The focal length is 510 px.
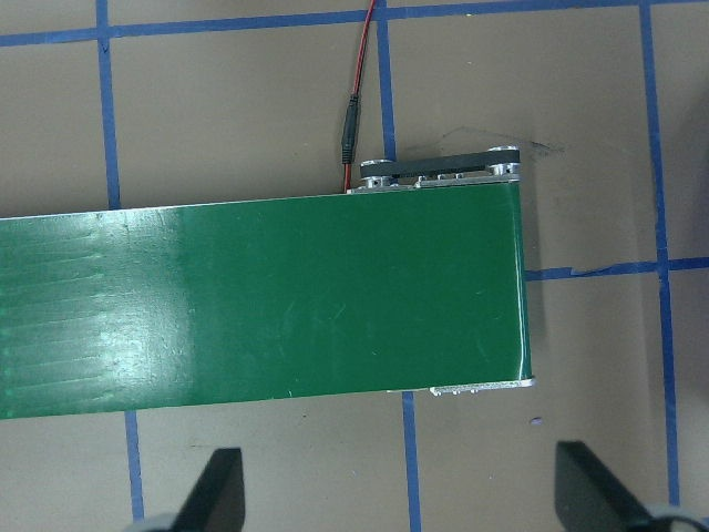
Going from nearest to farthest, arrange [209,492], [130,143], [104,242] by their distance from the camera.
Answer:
[209,492], [104,242], [130,143]

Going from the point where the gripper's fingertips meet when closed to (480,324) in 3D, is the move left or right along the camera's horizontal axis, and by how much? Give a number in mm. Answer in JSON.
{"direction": "right", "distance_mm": 81}

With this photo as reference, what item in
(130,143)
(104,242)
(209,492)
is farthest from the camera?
(130,143)

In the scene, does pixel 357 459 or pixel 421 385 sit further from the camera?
pixel 357 459

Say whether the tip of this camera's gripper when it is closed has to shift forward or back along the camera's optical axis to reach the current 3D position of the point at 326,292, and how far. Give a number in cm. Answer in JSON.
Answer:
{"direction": "forward", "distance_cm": 23.0}

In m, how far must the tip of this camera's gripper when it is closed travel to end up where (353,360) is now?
0.231

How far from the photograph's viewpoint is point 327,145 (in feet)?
1.478

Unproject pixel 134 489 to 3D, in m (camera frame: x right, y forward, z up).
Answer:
(-0.201, 0.452, -0.201)

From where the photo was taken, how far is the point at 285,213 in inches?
15.20

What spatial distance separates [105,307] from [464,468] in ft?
1.089

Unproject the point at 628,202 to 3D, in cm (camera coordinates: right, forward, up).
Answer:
(24.1, 46.1, 5.5)

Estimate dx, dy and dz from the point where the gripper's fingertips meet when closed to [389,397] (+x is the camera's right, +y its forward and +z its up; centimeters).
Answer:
(1.4, 29.8, -6.0)

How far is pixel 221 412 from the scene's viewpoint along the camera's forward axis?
1.486ft

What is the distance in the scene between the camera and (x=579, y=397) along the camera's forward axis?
1.522 feet

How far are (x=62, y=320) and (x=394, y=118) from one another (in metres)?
0.314

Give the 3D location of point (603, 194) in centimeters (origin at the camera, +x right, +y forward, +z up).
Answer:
(21.8, 46.0, 6.1)

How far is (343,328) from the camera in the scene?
0.390m

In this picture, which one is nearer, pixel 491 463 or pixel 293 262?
pixel 293 262

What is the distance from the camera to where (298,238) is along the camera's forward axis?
387 millimetres

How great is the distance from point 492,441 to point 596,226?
0.706 ft

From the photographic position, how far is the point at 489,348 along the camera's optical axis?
0.393m

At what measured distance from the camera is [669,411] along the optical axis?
46.7 centimetres

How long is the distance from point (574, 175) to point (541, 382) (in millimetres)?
189

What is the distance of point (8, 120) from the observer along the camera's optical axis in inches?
17.35

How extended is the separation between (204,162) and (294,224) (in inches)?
4.76

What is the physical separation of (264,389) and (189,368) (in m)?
0.058

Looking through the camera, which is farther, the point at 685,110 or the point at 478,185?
the point at 685,110
